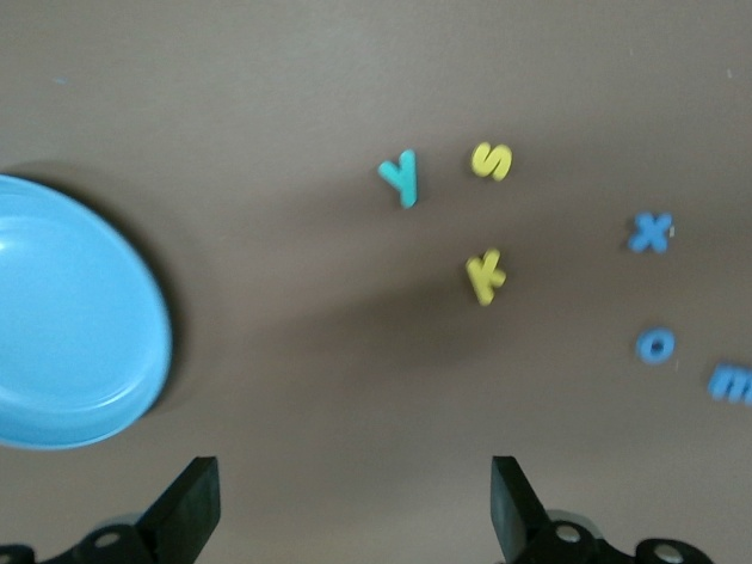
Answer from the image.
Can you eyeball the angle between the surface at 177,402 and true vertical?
90°
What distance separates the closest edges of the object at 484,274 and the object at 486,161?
1.8 inches
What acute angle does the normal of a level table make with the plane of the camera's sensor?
72°
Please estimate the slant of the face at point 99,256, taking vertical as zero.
74°
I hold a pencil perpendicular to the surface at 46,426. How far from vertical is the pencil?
27°
